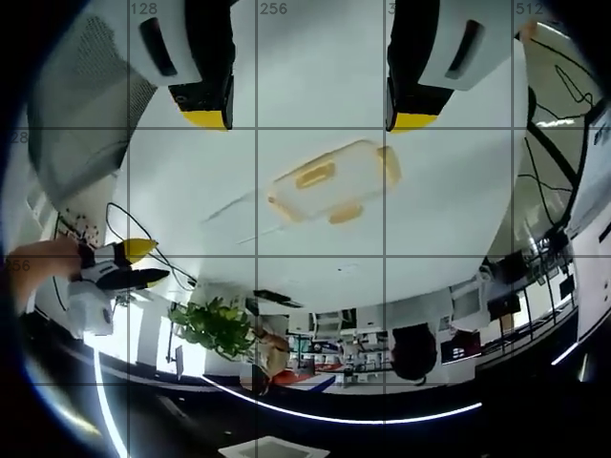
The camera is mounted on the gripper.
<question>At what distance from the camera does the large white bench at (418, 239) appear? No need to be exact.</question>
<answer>43 centimeters</answer>
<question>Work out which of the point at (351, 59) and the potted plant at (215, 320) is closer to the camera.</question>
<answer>the point at (351, 59)</answer>
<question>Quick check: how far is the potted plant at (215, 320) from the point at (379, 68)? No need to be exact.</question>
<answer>87 centimeters</answer>
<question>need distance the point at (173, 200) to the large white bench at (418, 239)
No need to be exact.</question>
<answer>55 centimeters</answer>
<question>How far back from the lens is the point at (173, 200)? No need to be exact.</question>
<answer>34 centimeters</answer>
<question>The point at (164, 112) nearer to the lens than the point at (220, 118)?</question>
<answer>nope</answer>
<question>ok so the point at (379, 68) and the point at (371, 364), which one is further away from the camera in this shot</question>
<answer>the point at (371, 364)</answer>
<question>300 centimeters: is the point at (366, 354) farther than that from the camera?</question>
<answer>yep</answer>
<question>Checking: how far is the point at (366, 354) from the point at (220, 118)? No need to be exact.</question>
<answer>573 centimeters</answer>
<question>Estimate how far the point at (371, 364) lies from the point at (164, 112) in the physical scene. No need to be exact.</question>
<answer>583 centimeters</answer>
